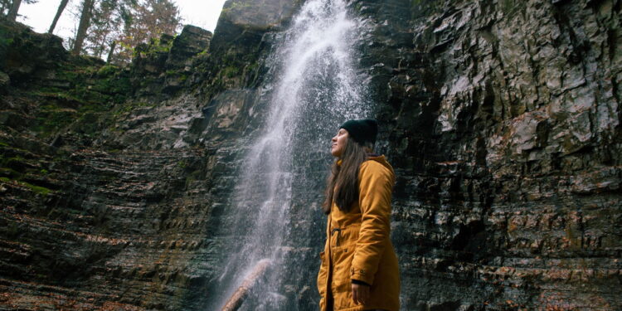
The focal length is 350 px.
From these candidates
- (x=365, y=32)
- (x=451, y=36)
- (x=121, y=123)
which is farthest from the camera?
(x=121, y=123)

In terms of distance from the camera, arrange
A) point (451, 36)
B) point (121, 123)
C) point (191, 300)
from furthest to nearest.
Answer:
point (121, 123) > point (451, 36) > point (191, 300)

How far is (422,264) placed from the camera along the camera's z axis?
691 cm

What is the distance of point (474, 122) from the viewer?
27.0ft

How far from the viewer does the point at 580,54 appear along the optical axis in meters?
6.96

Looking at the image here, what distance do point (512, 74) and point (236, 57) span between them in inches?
401

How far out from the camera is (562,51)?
23.7ft

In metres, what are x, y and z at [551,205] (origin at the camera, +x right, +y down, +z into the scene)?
(4.41, 0.91, 6.34)

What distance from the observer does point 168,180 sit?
10906mm

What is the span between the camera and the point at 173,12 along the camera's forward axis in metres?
28.0

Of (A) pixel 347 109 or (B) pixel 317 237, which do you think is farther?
(A) pixel 347 109

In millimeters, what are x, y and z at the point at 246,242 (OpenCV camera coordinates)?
(-1660, 2248, 8938)

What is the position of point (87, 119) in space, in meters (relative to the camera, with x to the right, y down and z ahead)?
(-9.05, -1.48, 14.02)

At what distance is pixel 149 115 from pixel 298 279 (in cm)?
991

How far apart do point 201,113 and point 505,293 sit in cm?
1116

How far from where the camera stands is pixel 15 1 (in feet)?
65.2

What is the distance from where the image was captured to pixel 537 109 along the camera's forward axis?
7293mm

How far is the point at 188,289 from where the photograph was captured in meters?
8.21

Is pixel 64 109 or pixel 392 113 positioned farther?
pixel 64 109

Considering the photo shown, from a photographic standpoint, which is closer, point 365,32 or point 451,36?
point 451,36

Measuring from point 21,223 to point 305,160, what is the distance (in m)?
7.71

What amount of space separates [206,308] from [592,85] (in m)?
9.27

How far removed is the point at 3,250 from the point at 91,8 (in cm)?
1944
